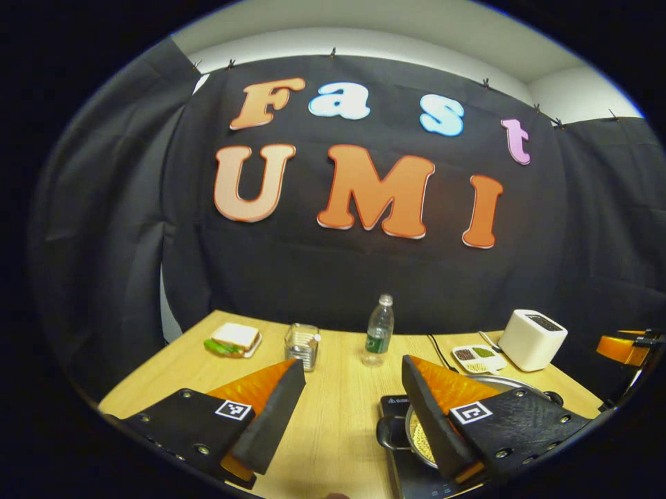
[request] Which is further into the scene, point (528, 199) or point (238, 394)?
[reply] point (528, 199)
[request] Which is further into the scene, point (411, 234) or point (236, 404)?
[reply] point (411, 234)
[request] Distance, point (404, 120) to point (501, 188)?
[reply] 19.4 inches
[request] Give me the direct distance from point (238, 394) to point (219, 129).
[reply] 39.3 inches
